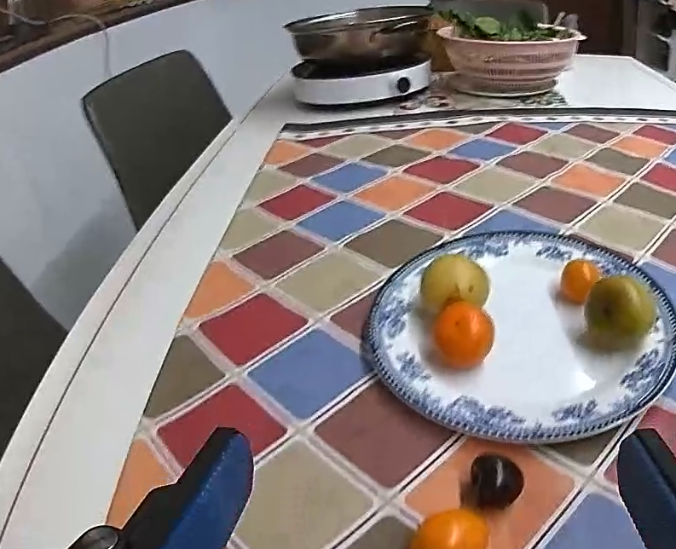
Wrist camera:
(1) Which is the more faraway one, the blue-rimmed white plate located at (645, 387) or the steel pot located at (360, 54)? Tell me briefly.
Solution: Probably the steel pot.
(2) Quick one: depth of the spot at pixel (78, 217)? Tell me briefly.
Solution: 1151 millimeters.
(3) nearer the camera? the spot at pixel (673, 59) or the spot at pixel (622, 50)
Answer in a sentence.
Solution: The spot at pixel (673, 59) is nearer the lens.
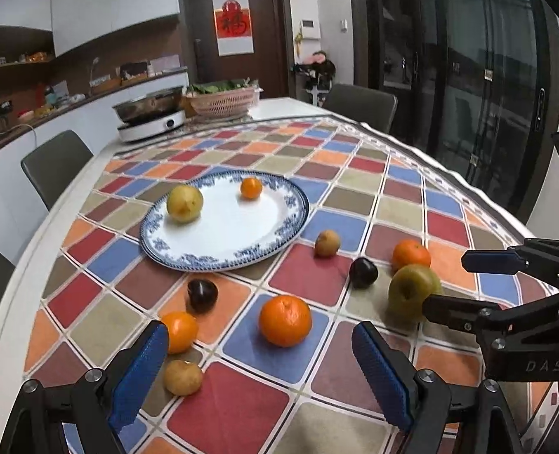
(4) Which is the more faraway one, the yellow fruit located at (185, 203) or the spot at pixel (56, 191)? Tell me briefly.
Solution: Probably the spot at pixel (56, 191).
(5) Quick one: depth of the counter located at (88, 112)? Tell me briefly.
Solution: 1386 millimeters.
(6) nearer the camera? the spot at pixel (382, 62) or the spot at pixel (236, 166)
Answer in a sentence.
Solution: The spot at pixel (236, 166) is nearer the lens.
